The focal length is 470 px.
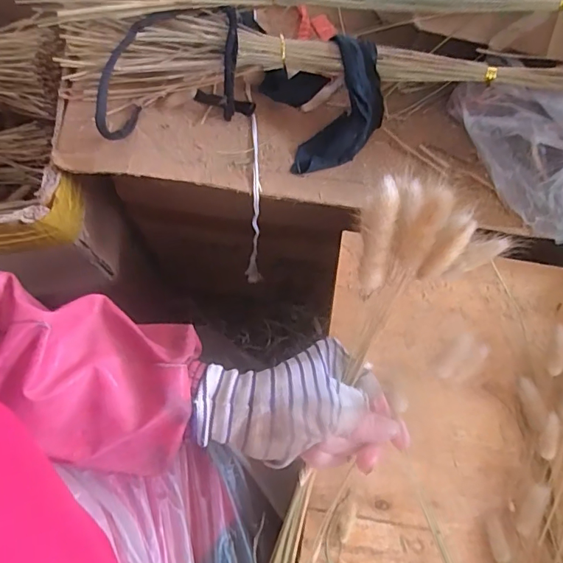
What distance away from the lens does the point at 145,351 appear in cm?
29.8

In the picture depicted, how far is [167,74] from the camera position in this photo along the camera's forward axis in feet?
1.25

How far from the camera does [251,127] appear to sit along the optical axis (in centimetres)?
40.5

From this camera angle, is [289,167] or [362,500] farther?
[289,167]

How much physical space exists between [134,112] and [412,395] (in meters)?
0.33

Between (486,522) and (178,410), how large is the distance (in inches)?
9.78

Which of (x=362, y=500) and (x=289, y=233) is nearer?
(x=362, y=500)

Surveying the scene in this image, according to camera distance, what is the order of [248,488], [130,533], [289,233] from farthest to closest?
1. [289,233]
2. [248,488]
3. [130,533]

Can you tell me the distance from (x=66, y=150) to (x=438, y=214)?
305 mm

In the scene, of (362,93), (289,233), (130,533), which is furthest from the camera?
(289,233)

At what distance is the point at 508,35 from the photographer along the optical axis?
36.9 centimetres

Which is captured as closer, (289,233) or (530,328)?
(530,328)

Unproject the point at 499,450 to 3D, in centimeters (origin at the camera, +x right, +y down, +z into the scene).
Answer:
(17.0, 13.1, 38.2)

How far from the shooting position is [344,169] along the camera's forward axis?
40.8cm

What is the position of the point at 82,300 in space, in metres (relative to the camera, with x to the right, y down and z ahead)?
(-0.134, 0.012, 0.315)

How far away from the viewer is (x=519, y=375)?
0.40 m

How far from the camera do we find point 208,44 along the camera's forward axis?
0.36 meters

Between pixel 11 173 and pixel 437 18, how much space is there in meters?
0.53

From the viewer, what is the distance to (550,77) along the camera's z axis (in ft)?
1.16

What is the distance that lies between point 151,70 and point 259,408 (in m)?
0.28

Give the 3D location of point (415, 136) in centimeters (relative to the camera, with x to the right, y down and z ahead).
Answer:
(12.0, -13.0, 42.5)

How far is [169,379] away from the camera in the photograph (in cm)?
28.6
